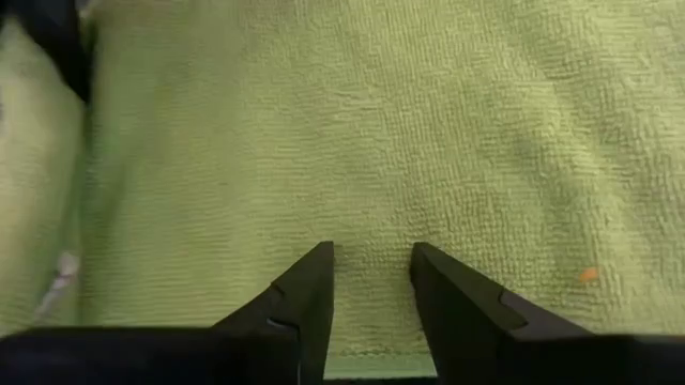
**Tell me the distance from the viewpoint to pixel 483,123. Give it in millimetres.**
About 114 mm

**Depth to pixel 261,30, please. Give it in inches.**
About 5.5 in

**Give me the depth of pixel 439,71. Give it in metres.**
About 0.121 m

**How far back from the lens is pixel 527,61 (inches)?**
About 4.5 in

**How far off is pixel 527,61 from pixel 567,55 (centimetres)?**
About 1.2 cm

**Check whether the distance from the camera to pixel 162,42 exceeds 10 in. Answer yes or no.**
No

